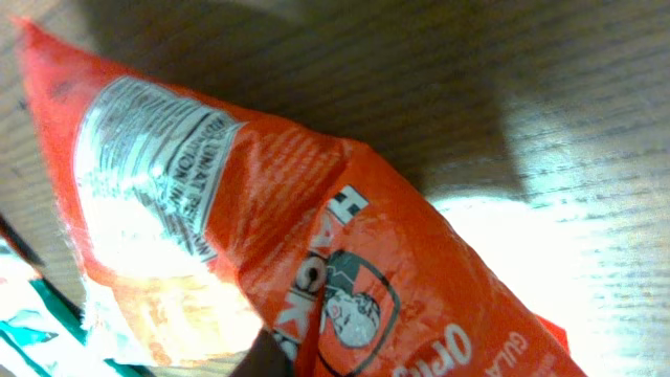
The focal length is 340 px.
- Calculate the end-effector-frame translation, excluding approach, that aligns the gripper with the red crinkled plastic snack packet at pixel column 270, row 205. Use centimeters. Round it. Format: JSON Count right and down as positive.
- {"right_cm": -1, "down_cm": -4}
